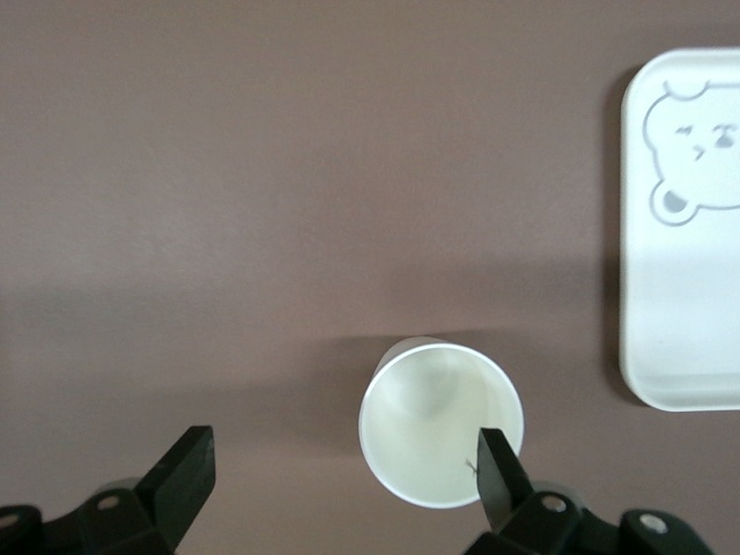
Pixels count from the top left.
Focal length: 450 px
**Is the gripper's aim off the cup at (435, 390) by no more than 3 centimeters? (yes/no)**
no

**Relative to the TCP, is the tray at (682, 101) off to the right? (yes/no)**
yes

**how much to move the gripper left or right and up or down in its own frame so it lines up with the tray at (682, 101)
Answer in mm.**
right: 204 millimeters / up: 165 millimeters

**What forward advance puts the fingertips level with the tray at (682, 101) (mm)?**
130 millimeters

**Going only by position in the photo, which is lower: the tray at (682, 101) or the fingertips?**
the fingertips

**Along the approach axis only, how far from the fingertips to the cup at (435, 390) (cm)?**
12 centimeters

